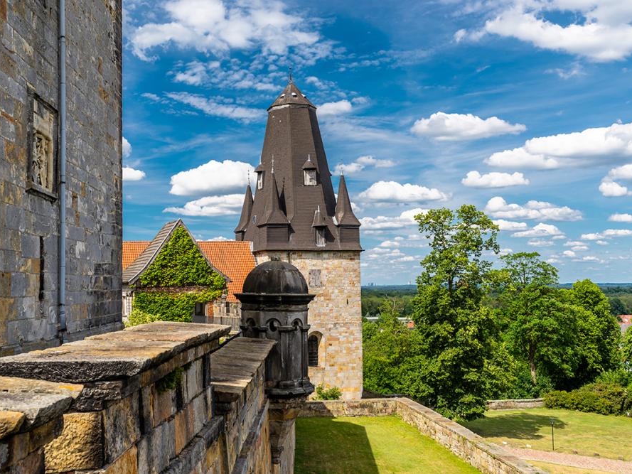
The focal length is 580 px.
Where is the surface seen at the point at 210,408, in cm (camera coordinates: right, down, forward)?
(-68, 110, 366)

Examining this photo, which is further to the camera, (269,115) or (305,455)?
(269,115)

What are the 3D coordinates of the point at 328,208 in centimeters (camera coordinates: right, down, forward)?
(76, -169, 3425)

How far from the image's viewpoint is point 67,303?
7574 mm

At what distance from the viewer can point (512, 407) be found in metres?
34.9

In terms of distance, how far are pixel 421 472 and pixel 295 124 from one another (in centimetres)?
2402

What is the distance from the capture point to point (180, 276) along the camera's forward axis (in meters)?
22.9

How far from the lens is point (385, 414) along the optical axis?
21702mm

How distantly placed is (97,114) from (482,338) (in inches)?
798

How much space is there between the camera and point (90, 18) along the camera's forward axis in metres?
8.68

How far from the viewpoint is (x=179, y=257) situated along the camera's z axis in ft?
75.9

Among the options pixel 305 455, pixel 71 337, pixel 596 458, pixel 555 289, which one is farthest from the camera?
pixel 555 289

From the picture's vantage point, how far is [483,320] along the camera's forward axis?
975 inches

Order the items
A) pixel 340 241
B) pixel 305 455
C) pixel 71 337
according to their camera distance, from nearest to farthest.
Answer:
pixel 71 337
pixel 305 455
pixel 340 241

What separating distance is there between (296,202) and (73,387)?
3198cm

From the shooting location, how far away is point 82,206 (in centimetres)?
822

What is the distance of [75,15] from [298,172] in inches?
1035

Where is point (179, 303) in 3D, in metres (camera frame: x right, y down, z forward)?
(-5.44, 2.66, 22.78)

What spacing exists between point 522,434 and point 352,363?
31.7 feet

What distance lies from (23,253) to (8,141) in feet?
4.05

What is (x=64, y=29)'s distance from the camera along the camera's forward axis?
24.5ft

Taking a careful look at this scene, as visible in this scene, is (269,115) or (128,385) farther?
(269,115)

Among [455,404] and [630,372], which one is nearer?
[455,404]
